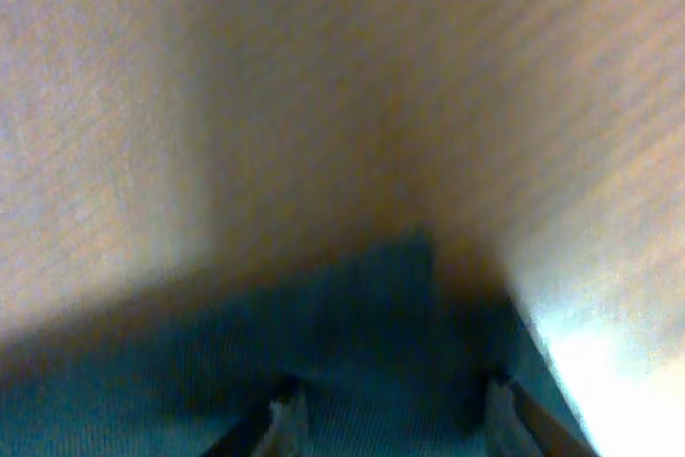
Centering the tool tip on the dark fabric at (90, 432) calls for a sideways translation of 0.071 m to the left.
